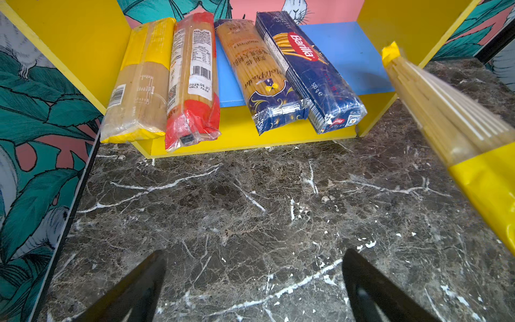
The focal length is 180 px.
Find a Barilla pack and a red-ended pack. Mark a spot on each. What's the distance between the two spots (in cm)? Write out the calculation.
Barilla pack: pixel (337, 108), depth: about 23.7 cm
Red-ended pack: pixel (194, 101), depth: about 24.0 cm
Gap in the image plane: about 18.9 cm
Depth gap = 24.0 - 23.7 = 0.3 cm
Total distance = sqrt(gap in the image plane^2 + depth gap^2) = sqrt(18.9^2 + 0.3^2) = 18.9 cm
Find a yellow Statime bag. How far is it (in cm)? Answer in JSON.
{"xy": [435, 108], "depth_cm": 19.3}
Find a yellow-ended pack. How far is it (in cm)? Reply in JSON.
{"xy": [135, 120], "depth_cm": 23.2}
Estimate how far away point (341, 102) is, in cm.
23.9
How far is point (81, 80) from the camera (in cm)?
24.1
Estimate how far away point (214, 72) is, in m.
0.30
